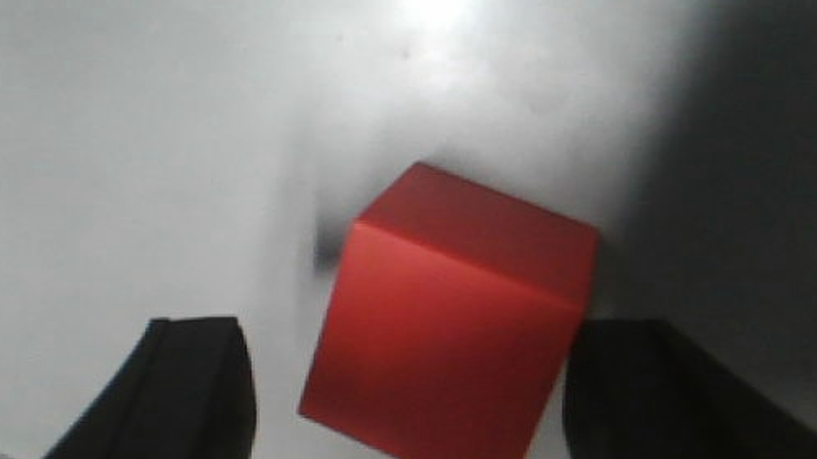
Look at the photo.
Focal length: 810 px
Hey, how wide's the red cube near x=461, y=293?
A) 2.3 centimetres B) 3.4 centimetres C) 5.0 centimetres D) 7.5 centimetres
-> B) 3.4 centimetres
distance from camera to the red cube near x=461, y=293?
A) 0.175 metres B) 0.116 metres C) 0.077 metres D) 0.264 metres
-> B) 0.116 metres
